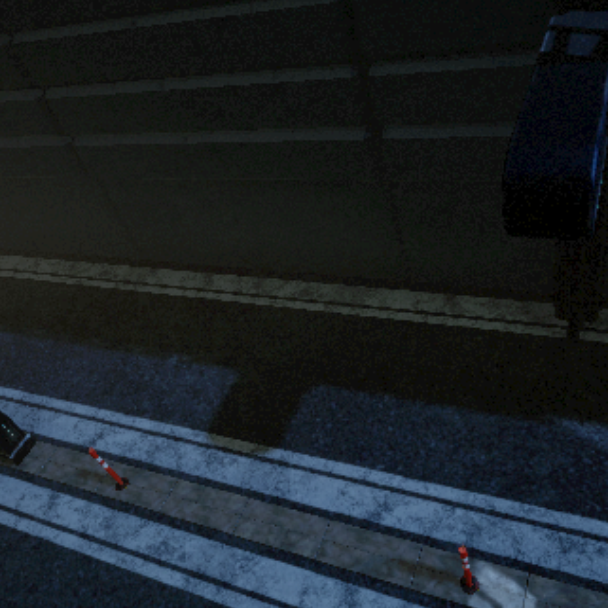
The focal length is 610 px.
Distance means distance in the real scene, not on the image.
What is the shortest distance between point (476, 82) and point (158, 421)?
6.97m

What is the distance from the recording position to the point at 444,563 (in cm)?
709

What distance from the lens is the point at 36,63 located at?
10.2 metres

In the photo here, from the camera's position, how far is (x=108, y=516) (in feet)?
29.4

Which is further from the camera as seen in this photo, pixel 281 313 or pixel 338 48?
pixel 281 313

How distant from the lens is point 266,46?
8.26m

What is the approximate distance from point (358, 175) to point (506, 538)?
5421 millimetres

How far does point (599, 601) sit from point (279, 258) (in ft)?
24.9

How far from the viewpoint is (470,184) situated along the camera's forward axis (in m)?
8.76

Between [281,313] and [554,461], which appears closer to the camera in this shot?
[554,461]

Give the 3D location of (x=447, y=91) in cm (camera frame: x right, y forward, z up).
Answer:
(184, 767, 268)

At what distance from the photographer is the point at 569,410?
810 cm

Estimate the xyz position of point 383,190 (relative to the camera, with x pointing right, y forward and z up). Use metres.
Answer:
(1.26, 9.47, 1.77)

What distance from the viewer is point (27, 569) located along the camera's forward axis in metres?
8.66

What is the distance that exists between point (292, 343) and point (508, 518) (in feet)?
15.1

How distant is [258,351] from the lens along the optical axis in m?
10.5

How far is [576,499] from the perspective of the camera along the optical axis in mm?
7222

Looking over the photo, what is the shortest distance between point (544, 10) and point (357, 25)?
2.23 meters

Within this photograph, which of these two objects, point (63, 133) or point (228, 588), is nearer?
point (228, 588)

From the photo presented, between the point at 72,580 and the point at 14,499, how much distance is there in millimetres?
2054

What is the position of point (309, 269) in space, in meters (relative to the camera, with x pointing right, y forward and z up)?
(0.13, 11.51, 0.64)

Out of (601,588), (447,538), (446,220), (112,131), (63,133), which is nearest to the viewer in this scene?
(601,588)

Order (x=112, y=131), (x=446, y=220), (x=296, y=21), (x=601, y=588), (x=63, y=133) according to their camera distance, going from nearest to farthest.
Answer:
(x=601, y=588)
(x=296, y=21)
(x=446, y=220)
(x=112, y=131)
(x=63, y=133)
